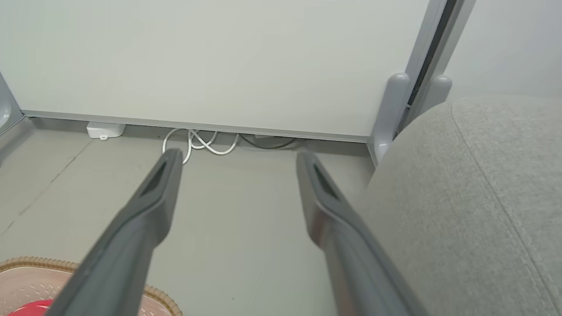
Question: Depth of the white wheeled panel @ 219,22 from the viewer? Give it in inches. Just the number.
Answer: 21.1

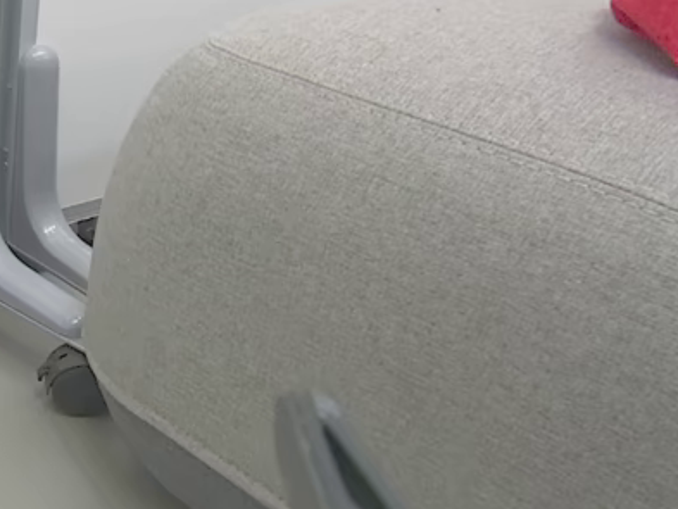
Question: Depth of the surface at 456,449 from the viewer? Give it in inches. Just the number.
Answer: 15.2

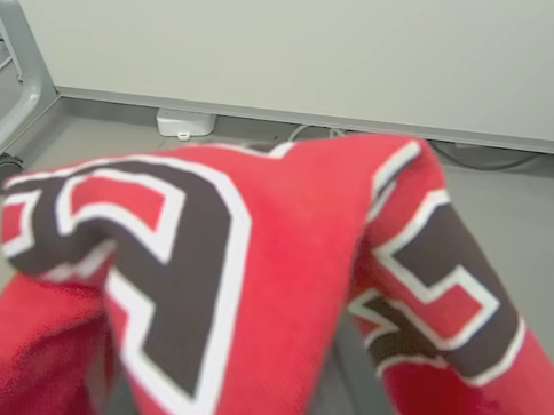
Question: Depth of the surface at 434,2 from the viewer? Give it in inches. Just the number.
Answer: 24.6

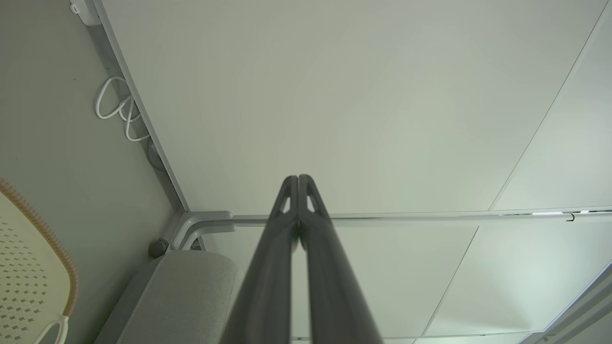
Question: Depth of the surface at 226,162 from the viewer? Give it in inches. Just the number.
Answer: 30.6

